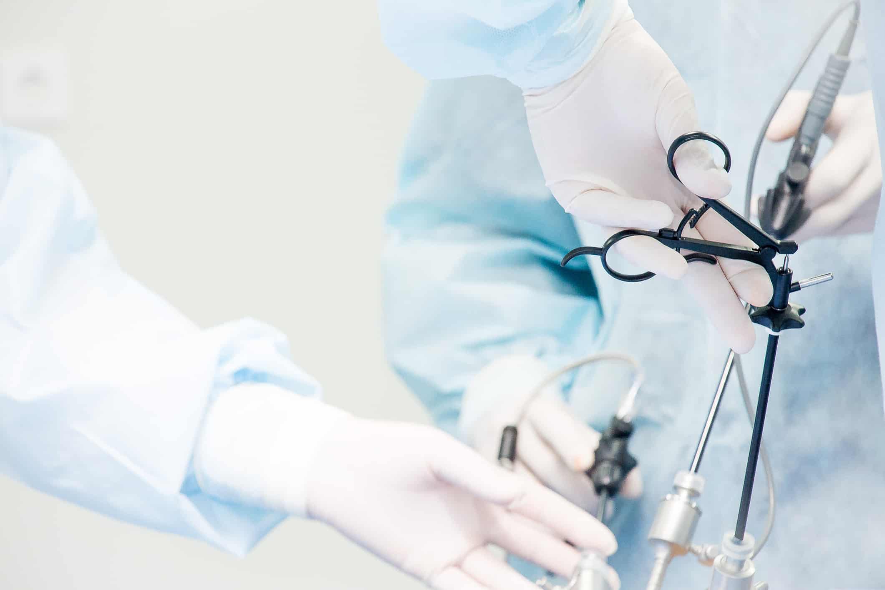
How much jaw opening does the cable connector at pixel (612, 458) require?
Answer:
4 cm
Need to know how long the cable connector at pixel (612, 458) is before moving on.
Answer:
7 cm
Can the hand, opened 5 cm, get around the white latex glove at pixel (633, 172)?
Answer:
no
